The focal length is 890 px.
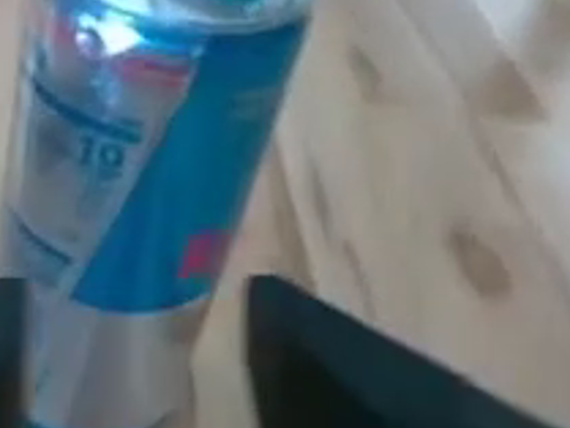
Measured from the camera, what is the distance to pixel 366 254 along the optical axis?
32.6 centimetres

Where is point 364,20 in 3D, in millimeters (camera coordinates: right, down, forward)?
(37, -98, 466)

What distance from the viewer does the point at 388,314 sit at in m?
0.306

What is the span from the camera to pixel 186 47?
159mm

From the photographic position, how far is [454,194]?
1.206ft

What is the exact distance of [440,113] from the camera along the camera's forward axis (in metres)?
0.413

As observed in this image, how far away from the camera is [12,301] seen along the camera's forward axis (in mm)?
93

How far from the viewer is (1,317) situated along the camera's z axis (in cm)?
8.8

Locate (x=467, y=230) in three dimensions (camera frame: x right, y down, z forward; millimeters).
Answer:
(64, 5, 353)

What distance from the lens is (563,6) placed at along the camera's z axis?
21.19 inches

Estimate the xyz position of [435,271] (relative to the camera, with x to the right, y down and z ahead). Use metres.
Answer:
(0.049, 0.019, 0.329)

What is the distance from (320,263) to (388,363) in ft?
0.755

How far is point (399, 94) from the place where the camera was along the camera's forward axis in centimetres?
41.6

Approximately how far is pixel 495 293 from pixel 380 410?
26.1 centimetres
